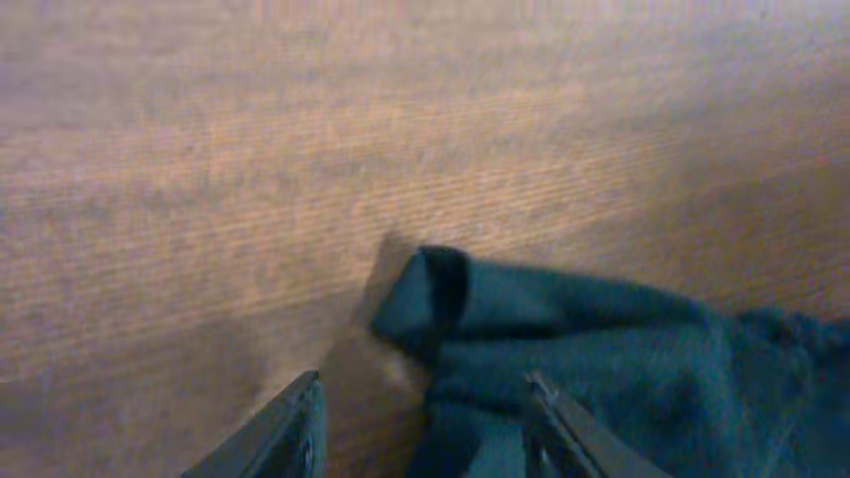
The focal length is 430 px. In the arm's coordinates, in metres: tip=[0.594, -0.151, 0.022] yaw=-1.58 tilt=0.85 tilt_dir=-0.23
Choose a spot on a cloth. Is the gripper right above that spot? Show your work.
Cloth: at (715, 389)
Spot straight below the gripper: (396, 395)
Gap right in the image ~ 0.095 m
Gap up in the image ~ 0.003 m
Image right, in the arm's axes = (cos(yaw), sin(yaw)) = (cos(-1.58), sin(-1.58)) = (-0.009, -1.000)
Image up, in the arm's axes = (-sin(yaw), cos(yaw)) = (1.000, -0.009)
Move = gap right * image right + gap up * image up = 0.095 * (-0.009, -1.000) + 0.003 * (1.000, -0.009) = (0.002, -0.095) m
New position = tip + move = (0.594, -0.151) + (0.002, -0.095) = (0.596, -0.246) m
Distance to move = sqrt(0.002**2 + (-0.095)**2) = 0.095 m
Lined up (within 0.02 m)? 0.095 >= 0.02, so no
